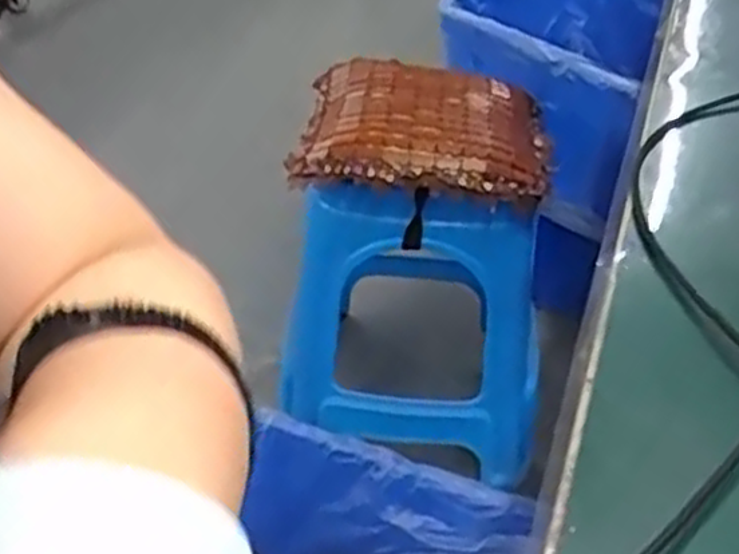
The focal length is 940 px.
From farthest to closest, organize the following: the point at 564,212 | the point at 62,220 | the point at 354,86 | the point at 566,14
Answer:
1. the point at 566,14
2. the point at 564,212
3. the point at 354,86
4. the point at 62,220

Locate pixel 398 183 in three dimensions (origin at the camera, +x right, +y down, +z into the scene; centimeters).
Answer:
(3.2, -10.2, 103.2)

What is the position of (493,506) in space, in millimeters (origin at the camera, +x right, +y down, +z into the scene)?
(129, 239, 980)

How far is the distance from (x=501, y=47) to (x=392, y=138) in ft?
0.92

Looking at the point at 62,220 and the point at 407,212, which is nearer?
the point at 62,220

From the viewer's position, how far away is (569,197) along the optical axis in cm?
125.3

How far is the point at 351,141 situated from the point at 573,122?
1.000 ft

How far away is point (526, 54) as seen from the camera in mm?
1204

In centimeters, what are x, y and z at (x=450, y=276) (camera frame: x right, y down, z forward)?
(12.5, -0.1, 144.6)

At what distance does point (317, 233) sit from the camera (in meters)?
1.12

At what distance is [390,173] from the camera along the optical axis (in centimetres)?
101.7

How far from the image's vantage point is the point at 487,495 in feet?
3.23

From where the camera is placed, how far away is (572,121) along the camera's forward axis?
1.17 meters

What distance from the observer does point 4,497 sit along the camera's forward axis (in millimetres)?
149

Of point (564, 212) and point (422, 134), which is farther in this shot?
point (564, 212)

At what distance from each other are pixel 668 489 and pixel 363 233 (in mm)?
764

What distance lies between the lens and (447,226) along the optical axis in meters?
1.07

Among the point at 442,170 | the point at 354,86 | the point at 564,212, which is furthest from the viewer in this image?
the point at 564,212

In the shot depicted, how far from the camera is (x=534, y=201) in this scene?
1.04m

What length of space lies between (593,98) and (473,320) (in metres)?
0.46

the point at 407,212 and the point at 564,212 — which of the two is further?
the point at 564,212

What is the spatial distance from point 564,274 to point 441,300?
236 mm

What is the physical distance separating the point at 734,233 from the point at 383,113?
0.63m
